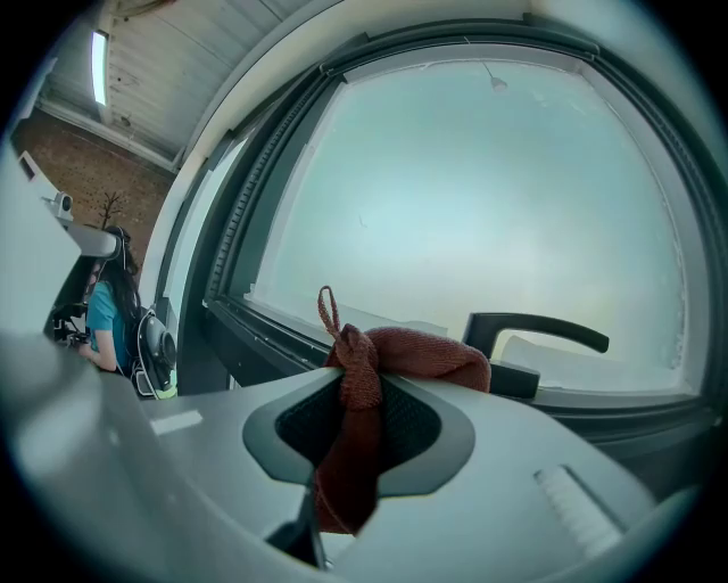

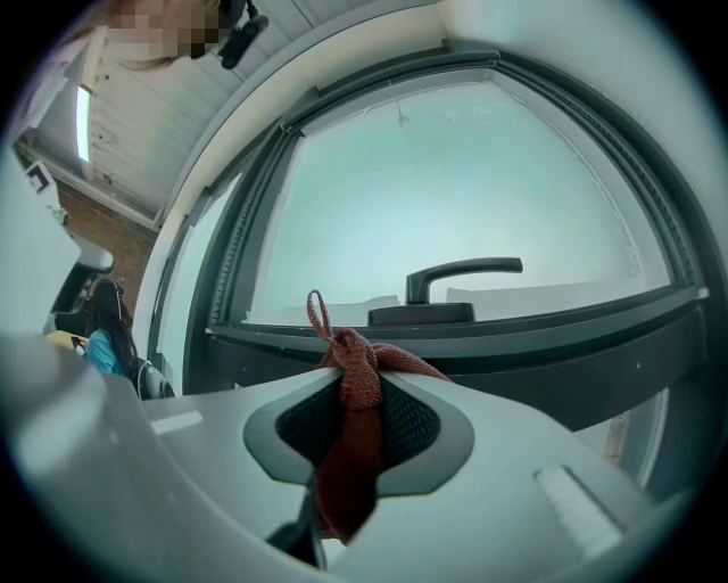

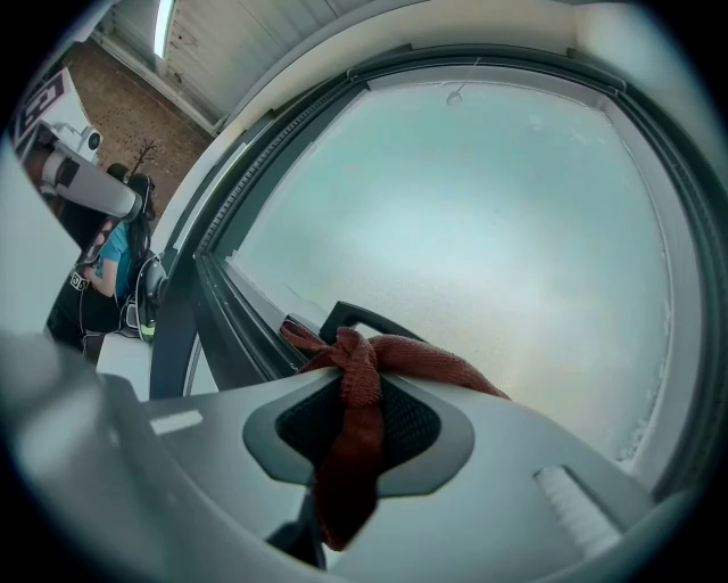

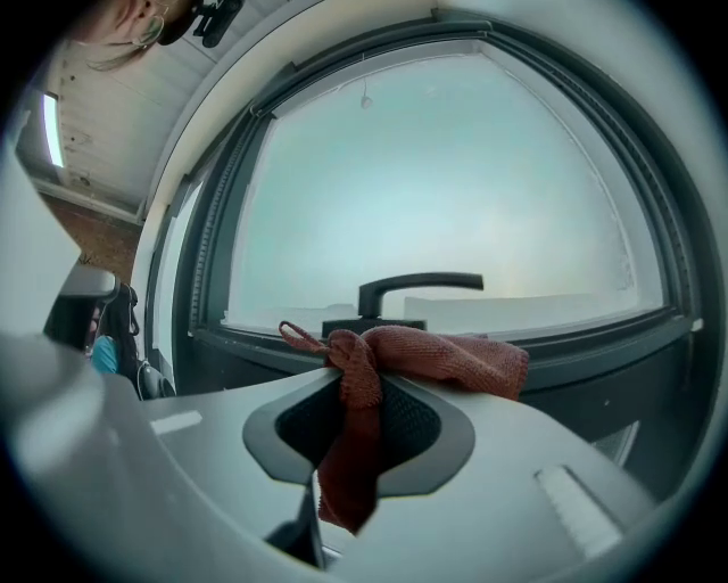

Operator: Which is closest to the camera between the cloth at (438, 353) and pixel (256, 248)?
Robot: The cloth at (438, 353)
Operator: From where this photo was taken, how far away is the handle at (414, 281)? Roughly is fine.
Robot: 16 cm
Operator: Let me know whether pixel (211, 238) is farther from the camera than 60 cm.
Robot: No
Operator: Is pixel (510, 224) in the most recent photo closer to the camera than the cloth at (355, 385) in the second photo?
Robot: No
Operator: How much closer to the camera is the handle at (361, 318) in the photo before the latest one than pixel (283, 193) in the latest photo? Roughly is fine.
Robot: 20 cm
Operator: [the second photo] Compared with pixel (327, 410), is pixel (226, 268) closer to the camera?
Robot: No
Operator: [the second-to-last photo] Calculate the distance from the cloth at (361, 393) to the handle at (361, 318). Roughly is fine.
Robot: 6 cm
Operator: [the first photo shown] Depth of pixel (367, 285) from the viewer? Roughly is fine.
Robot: 21 cm
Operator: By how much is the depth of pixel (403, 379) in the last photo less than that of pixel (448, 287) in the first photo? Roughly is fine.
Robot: 8 cm
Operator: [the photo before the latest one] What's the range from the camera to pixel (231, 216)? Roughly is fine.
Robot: 33 cm
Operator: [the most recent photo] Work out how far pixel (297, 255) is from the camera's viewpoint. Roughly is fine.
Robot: 28 cm
